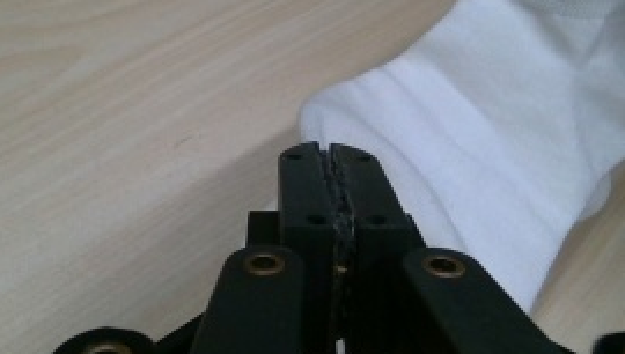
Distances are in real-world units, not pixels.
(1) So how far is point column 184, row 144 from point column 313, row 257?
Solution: approximately 12.2 centimeters
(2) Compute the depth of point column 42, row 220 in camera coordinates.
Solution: approximately 15.7 centimeters
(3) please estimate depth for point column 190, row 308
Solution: approximately 15.6 centimeters
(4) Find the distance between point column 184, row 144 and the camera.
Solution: approximately 18.6 centimeters
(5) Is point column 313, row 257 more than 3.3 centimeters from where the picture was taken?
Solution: yes
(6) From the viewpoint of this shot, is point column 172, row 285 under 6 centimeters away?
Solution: no
